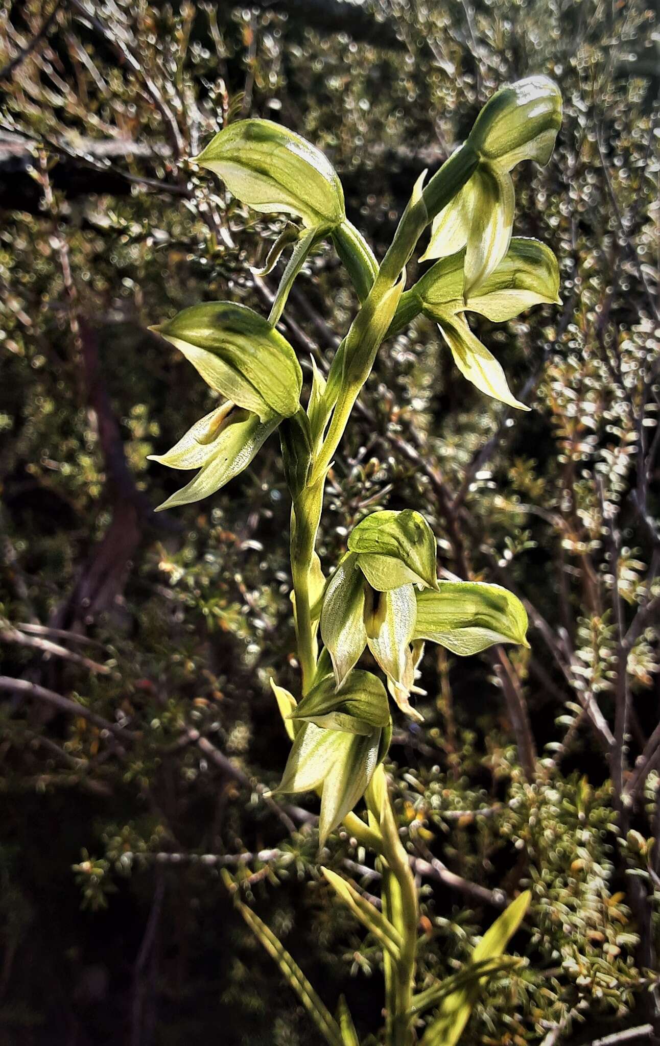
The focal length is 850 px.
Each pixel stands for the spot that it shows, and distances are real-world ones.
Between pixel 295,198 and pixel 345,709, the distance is 0.06m.
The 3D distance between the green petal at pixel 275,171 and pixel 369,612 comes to 0.05m.
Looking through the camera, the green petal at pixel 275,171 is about 0.09m away.
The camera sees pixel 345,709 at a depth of 0.09m.
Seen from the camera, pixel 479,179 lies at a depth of 0.09m.
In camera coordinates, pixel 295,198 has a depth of 0.09m.
